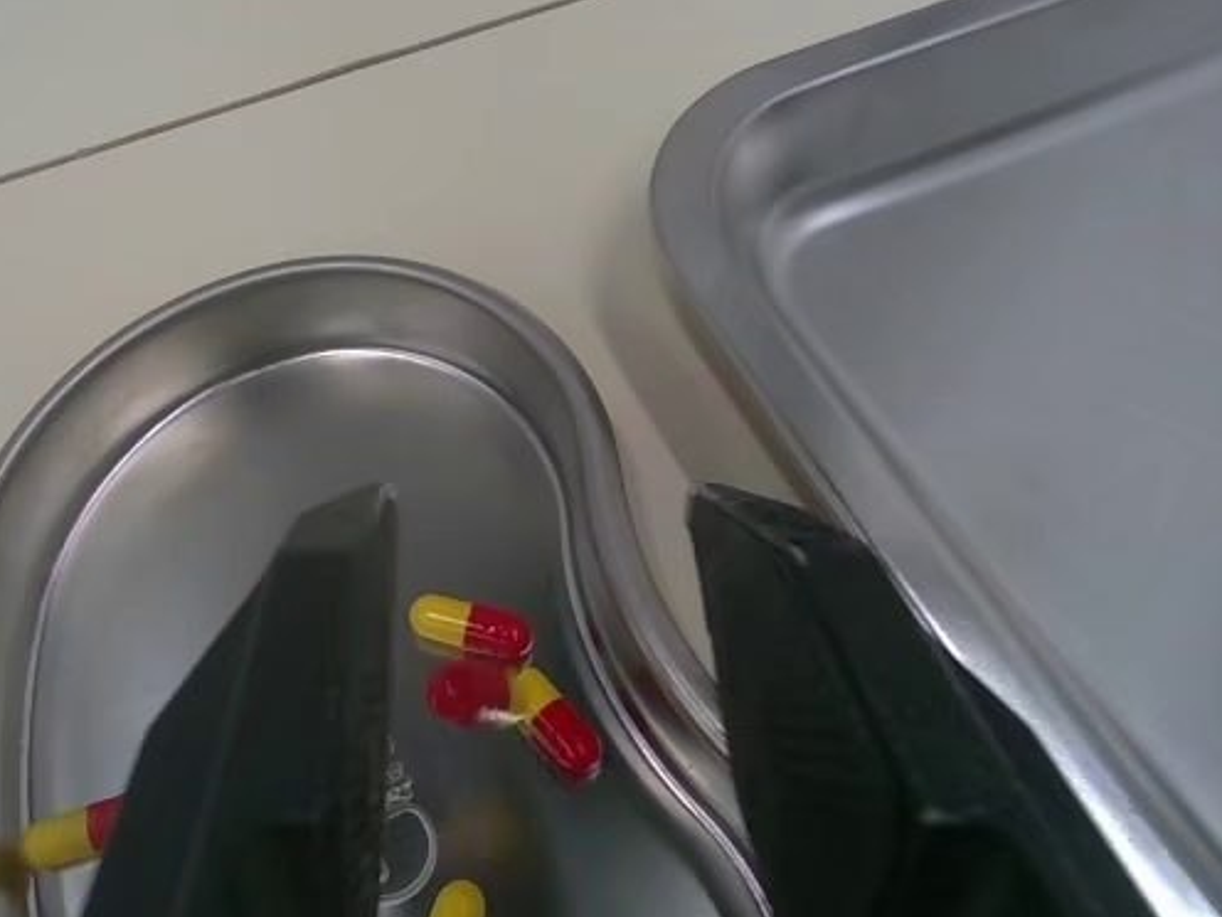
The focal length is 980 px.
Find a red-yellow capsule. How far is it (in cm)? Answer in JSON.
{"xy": [466, 627], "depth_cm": 14.8}
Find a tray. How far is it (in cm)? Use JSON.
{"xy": [954, 228], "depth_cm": 20.4}
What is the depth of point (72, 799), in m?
0.151
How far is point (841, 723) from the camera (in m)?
0.065
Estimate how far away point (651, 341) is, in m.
0.184
